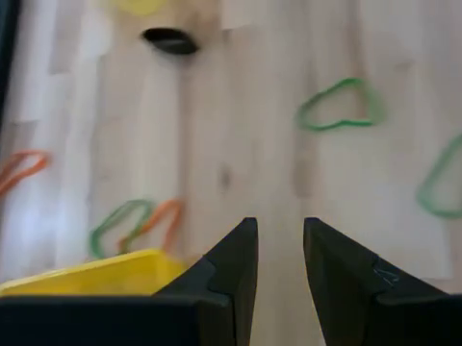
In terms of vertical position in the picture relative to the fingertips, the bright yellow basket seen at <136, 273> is further down.
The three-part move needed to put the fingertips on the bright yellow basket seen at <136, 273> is 10.4 cm to the left, 10.3 cm down and 11.0 cm forward.
